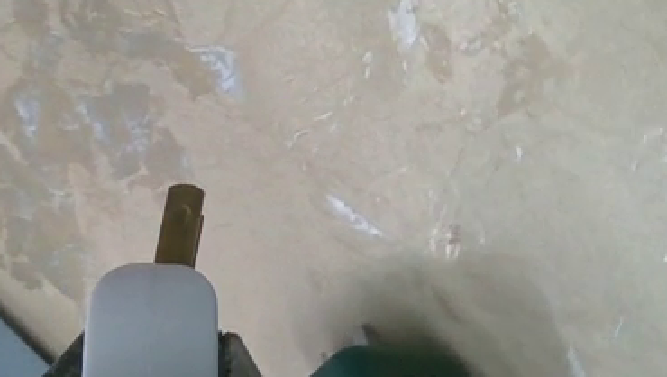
Prompt: Pick the farther one: the surface at (467, 376) or the surface at (545, 0).
Response: surface at (467, 376)

Prompt: Could you check which is nearer to the camera, the surface at (44, 303) or the surface at (119, 139)?
Response: surface at (119, 139)

Prompt: The surface at (103, 96) to the surface at (467, 376), how far? In m, please. Leave out the unit.
Response: 0.174

Prompt: Depth of the surface at (370, 132) from the viewer? In m, please. Leave out the unit.
Response: 0.267

Prompt: What's the camera's distance to the surface at (91, 38)? In m, please. Leave out the unit.
Response: 0.297

Prompt: Range to the surface at (103, 96)? In m, please. Leave out the unit.
Response: 0.304

